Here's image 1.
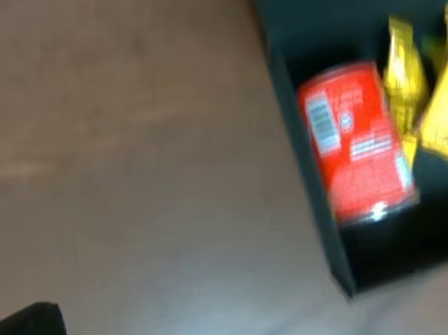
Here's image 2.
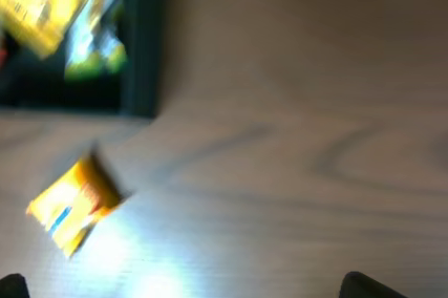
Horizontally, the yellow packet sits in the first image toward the right.
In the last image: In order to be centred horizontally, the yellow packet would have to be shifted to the right.
